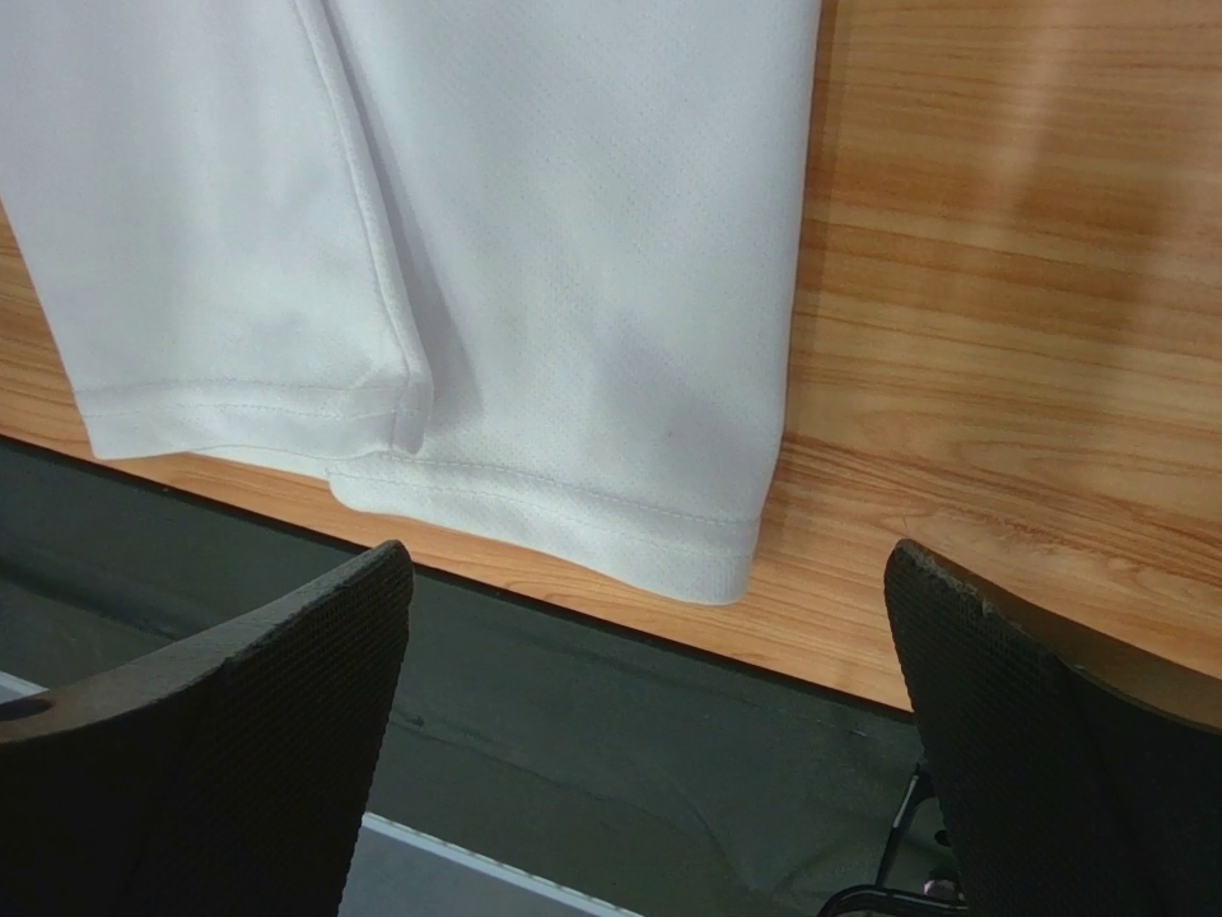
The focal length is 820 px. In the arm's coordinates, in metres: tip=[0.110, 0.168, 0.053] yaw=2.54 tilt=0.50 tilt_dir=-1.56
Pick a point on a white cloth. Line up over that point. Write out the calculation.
White cloth: at (404, 220)
Going straight down, the gripper lands at: (704, 461)
Offset right in the image ≈ -0.074 m
Offset up in the image ≈ 0.046 m
Image right, in the arm's axes = (cos(yaw), sin(yaw)) = (cos(2.54), sin(2.54)) = (-0.824, 0.566)
Image up, in the arm's axes = (-sin(yaw), cos(yaw)) = (-0.566, -0.824)
Move = offset right × image right + offset up × image up = -0.074 × (-0.824, 0.566) + 0.046 × (-0.566, -0.824) = (0.035, -0.080) m
New position = tip + move = (0.110, 0.168) + (0.035, -0.080) = (0.145, 0.088) m
Length of the move = √(0.035² + (-0.080)²) = 0.087 m
Lined up already (within 0.02 m)? 0.087 ≥ 0.02, so no
